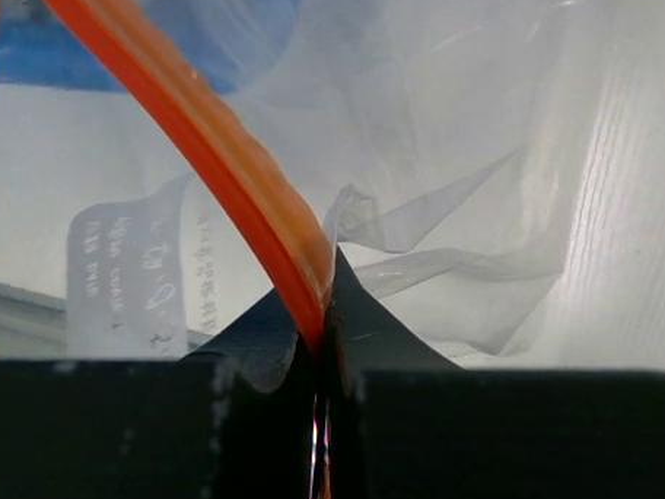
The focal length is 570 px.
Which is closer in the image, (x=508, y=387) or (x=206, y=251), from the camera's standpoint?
(x=508, y=387)

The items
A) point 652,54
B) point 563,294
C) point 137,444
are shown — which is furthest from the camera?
point 563,294

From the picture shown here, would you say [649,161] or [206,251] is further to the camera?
[206,251]

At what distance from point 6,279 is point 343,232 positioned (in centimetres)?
28.1

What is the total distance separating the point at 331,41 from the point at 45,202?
0.810ft

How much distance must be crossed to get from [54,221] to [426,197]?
10.70 inches

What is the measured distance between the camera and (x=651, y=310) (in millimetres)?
351

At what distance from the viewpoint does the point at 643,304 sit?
0.351 m

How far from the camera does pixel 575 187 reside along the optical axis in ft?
1.106

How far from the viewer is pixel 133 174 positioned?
1.298ft

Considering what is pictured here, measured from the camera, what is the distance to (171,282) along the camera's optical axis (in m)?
0.383

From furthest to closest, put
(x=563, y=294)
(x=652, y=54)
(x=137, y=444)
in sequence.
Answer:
(x=563, y=294) → (x=652, y=54) → (x=137, y=444)

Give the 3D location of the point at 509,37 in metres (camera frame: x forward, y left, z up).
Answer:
(0.319, -0.099, 0.120)

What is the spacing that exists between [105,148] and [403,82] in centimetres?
21.0

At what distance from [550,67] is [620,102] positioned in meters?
0.043

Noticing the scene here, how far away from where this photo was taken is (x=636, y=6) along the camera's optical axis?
302mm

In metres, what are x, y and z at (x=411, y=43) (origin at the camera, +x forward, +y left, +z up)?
(0.325, -0.045, 0.120)

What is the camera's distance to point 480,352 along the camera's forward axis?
375 mm

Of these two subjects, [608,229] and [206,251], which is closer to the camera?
[608,229]

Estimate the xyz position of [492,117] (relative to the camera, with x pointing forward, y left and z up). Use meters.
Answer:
(0.333, -0.092, 0.078)

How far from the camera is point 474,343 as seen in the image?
0.374 meters

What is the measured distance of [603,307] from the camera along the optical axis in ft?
1.168

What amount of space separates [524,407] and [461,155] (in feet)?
1.041
